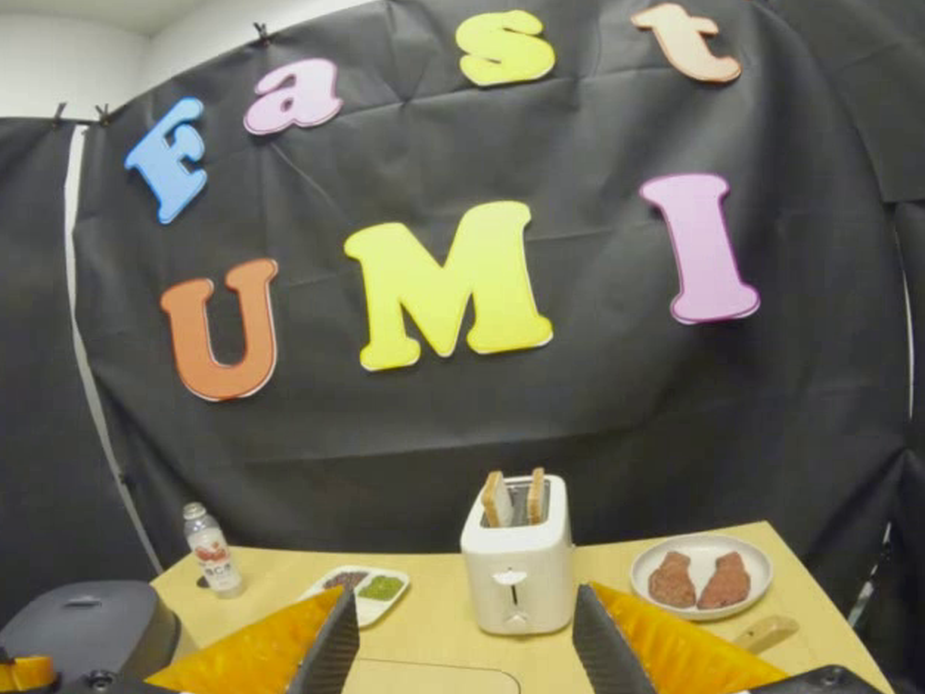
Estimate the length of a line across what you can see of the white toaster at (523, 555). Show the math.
Real size ≈ 12.2 cm
Endpoints: (465, 561), (571, 551)
Size in the image = √((571 - 465)² + (561 - 551)²) = 106 px
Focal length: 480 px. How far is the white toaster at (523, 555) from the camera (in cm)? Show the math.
Distance from the camera = focal length × real size / size in the image = 480 × 12.2 / 106 = 55.2 cm
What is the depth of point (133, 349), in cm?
85.9
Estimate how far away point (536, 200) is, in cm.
79.2
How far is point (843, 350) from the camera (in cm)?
69.3
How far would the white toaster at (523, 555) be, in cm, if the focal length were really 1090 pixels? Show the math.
Distance from the camera = focal length × real size / size in the image = 1090 × 12.2 / 106 = 125.5 cm
